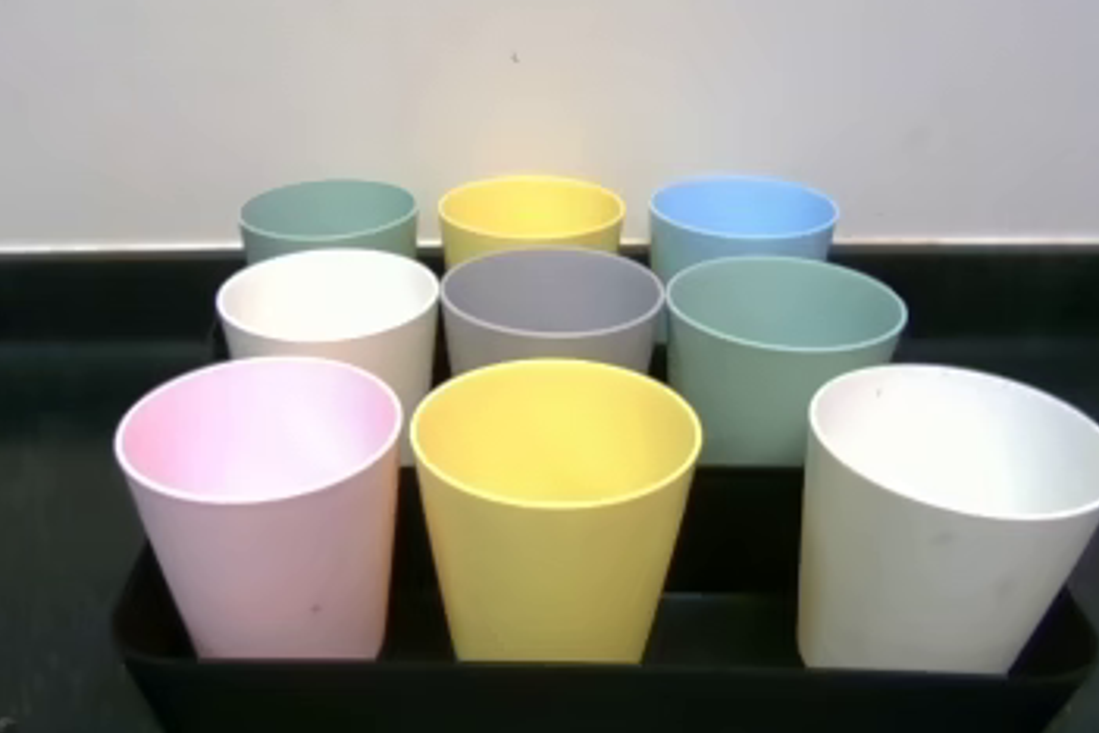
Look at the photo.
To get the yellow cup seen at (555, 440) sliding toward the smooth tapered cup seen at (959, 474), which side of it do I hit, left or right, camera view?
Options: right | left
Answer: left
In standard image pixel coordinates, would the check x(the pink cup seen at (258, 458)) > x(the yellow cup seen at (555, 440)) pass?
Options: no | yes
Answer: no
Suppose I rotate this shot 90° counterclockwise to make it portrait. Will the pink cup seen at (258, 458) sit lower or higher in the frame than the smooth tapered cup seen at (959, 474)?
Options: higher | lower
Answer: lower
